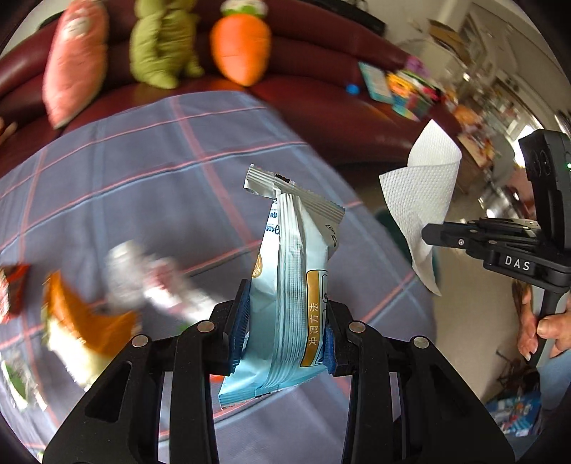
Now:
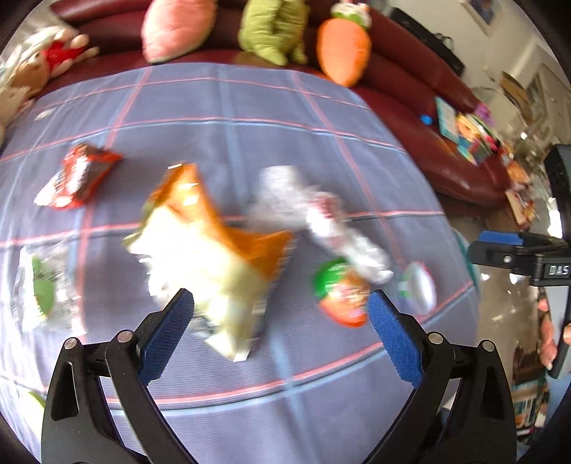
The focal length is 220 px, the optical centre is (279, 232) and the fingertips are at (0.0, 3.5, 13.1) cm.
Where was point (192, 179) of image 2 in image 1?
[59, 286]
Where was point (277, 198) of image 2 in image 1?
[122, 278]
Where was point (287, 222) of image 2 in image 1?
[133, 300]
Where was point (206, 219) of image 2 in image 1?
[70, 321]
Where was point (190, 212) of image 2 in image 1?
[63, 316]
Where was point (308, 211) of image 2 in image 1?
[145, 287]
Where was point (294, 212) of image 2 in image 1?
[136, 288]
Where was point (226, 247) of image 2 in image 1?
[82, 343]
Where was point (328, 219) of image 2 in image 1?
[163, 290]
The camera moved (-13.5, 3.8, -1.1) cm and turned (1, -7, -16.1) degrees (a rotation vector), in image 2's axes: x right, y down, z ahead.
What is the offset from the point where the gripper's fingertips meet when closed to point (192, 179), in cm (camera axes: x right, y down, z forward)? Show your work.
Same point in image 1: (59, 286)
Lens distortion: too large to triangulate
Depth ≈ 15.8 cm
Right of the camera ≈ -6.7 cm
Down from the camera ≈ -4.1 cm
From the fingertips = (right, down, depth) − fingertips = (-6.7, -4.1, 15.8) − (0.0, 3.5, 13.1) = (-6.7, -7.6, 2.7) cm
Between the fingers? no
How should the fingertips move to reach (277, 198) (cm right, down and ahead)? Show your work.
Same point in image 1: (122, 278)
Lens distortion: too large to triangulate
Depth ≈ 18.8 cm
Right of the camera = (x − centre x) × depth ÷ focal length = (277 − 279) × 18.8 ÷ 220 = -0.2 cm
Down from the camera = (y − centre y) × depth ÷ focal length = (198 − 232) × 18.8 ÷ 220 = -2.9 cm
From the fingertips = (right, down, depth) − fingertips = (-0.2, -2.9, 18.8) − (0.0, 3.5, 13.1) = (-0.2, -6.4, 5.7) cm
Between the fingers? no
